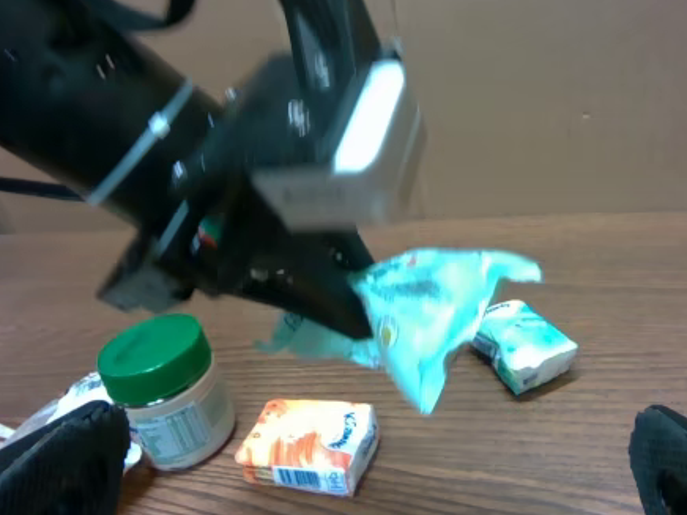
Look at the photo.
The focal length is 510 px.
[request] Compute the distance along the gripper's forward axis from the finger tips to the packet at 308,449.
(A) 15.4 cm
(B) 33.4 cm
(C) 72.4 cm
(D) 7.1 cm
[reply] (A) 15.4 cm
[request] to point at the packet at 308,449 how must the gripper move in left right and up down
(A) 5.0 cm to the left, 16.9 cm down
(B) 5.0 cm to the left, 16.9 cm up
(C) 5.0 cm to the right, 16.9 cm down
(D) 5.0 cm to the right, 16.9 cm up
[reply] (A) 5.0 cm to the left, 16.9 cm down
